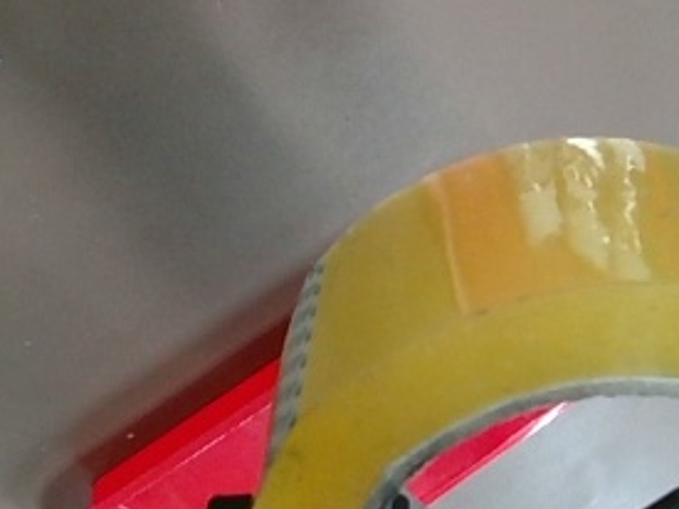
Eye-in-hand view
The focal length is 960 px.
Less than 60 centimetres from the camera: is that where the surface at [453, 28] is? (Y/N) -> Y.
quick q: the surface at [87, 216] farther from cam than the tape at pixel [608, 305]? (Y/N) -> Y.
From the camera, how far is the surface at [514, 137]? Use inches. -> About 21.0 inches.
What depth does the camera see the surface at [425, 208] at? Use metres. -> About 0.153 metres.
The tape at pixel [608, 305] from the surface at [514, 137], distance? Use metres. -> About 0.425 metres.
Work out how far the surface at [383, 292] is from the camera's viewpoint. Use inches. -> About 5.5 inches.
